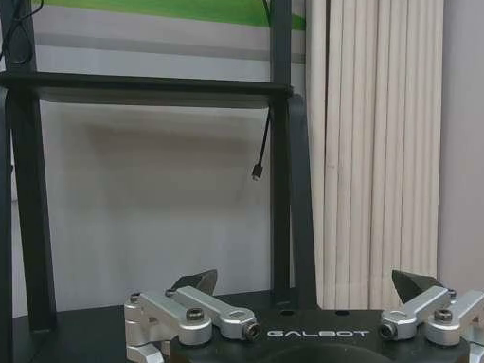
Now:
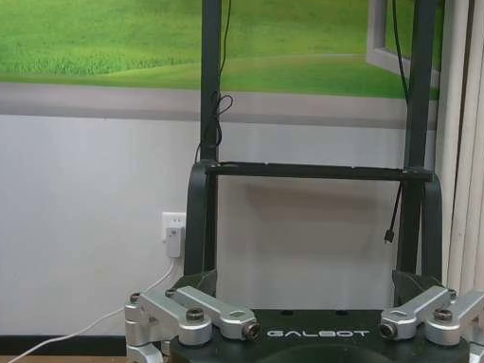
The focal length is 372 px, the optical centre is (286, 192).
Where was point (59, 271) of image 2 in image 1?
out of view
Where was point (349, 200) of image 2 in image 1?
[216, 141]
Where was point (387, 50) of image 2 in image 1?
out of view
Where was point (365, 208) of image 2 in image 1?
[235, 149]
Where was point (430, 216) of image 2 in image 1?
[295, 137]
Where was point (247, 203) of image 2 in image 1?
[90, 148]
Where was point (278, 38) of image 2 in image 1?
out of view
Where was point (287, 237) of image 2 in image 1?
[145, 187]
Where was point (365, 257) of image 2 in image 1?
[239, 205]
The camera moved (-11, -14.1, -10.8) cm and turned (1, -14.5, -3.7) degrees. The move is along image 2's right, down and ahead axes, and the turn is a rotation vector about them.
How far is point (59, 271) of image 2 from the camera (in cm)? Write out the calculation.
Same point in image 1: out of view, so can't triangulate
Depth by eye: about 104.5 cm
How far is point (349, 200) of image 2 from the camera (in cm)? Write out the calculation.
Same point in image 1: (216, 141)
Lens distortion: small
With the camera's turn undone = (216, 141) rotated by (-1, 14.5, 3.7) degrees = (314, 147)
Shift in y = 147 - 200 = -53 px
Pixels from centre = 147 - 192 = -45 px
Depth = (focal length * move down - pixels from centre * move ahead) / shift = (372 * (-14.1) - (-45) * (-10.8)) / (-53) = (-5245.2 - 486) / (-53) = -5731.2 / (-53) = 108.1 cm
